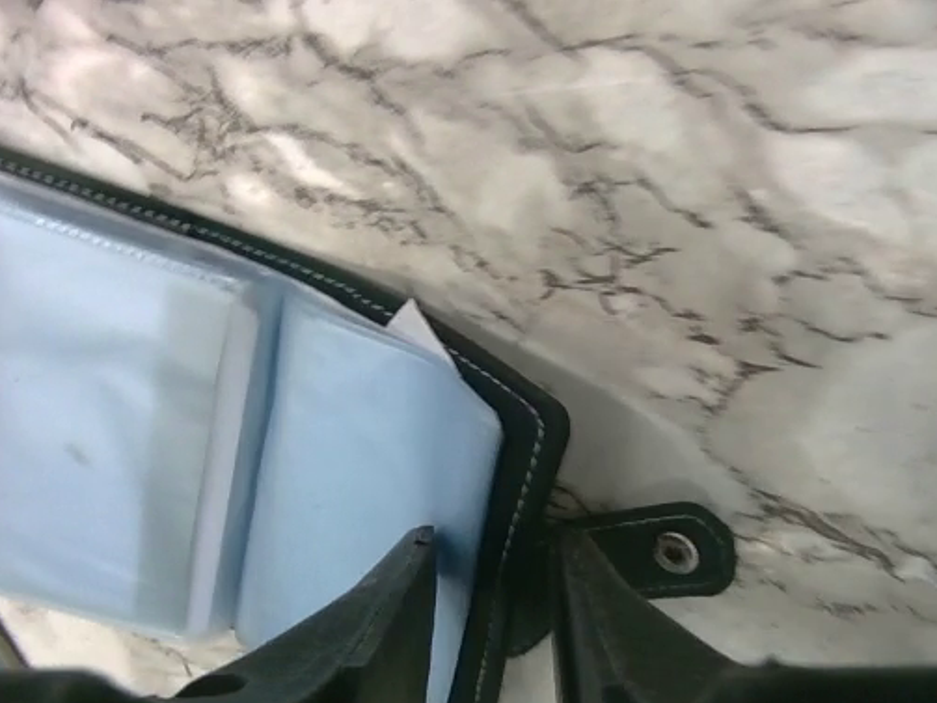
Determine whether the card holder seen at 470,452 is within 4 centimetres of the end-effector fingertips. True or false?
True
